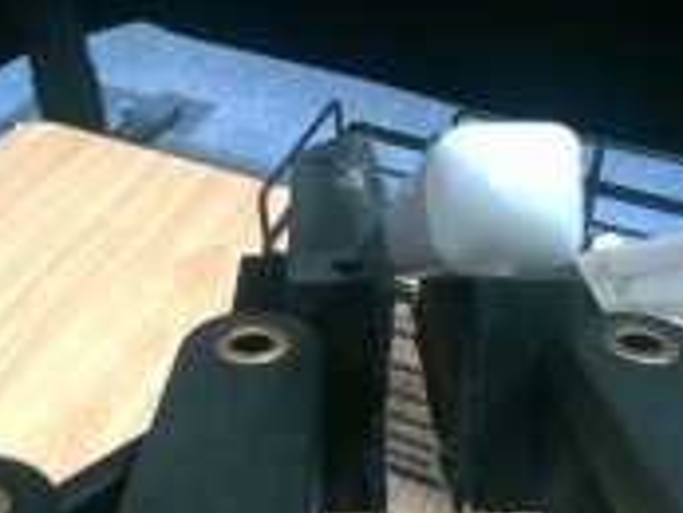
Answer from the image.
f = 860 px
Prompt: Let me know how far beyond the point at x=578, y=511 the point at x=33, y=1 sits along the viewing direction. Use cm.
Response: 132 cm.

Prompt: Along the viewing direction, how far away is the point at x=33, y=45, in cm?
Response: 146 cm.

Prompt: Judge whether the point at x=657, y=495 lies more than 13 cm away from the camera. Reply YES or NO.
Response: NO.

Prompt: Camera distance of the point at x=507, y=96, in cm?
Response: 131 cm.

